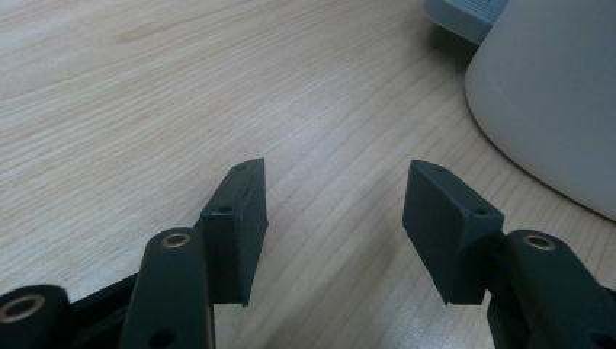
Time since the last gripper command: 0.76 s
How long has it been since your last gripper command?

It has been 0.76 s since my last gripper command.

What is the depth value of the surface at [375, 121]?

14.3 centimeters

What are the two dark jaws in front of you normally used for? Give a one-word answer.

Gripping

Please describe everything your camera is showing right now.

Two dark gripper fingers reach in from the bottom of the view, open with nothing between them. Below them is a pale surface with a wood-grain pattern. At the upper right are a smooth, rounded grey object and part of a blue-grey item, both cut off by the edge of the view.

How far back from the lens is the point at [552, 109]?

11.1 centimeters

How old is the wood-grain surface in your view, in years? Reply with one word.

Unknown

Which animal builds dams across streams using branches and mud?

The beaver

